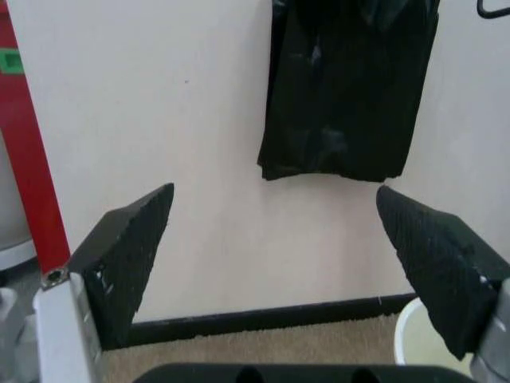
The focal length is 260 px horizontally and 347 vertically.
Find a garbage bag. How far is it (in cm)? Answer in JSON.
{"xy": [349, 59], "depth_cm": 45.7}
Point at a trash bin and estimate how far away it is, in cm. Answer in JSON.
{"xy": [418, 345], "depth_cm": 43.2}
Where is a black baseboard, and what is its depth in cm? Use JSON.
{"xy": [158, 331], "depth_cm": 65.7}
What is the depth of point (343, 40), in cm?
44.4
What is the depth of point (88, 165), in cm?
50.4
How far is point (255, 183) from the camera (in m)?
0.571
